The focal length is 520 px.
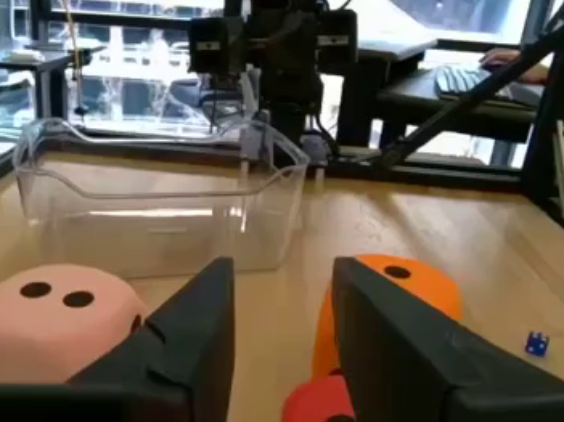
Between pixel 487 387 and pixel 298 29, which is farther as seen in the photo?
pixel 298 29

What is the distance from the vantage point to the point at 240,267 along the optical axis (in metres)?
0.476

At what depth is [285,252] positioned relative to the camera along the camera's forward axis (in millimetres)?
491

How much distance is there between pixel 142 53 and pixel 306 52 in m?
2.467

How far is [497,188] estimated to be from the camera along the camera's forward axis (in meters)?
0.769

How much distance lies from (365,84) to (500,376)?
126.0cm

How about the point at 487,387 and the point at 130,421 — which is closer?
the point at 130,421

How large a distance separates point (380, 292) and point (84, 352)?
0.680 ft

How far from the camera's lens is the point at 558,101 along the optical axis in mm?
726

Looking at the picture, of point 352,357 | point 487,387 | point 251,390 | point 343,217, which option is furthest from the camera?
point 343,217

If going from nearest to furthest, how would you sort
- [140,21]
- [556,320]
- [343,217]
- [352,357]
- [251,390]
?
[352,357] < [251,390] < [556,320] < [343,217] < [140,21]

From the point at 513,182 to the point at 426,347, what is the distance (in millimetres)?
765

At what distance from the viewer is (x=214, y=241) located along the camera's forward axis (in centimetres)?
46.6

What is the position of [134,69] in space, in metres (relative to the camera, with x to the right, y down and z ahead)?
(-0.830, -0.790, 2.810)

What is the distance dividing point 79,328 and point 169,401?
0.229m

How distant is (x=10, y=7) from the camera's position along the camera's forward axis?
2605 mm

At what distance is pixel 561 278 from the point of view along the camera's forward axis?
0.527 m

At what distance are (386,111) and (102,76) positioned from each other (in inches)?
81.42

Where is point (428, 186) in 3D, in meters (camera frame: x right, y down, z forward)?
(0.202, -0.035, 0.751)

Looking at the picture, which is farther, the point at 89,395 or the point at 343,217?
the point at 343,217

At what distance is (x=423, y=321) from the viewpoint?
0.259 feet

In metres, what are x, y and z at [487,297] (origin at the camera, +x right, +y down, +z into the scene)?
(0.176, 0.075, 0.472)

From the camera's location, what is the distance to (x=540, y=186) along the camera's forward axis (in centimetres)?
76.4
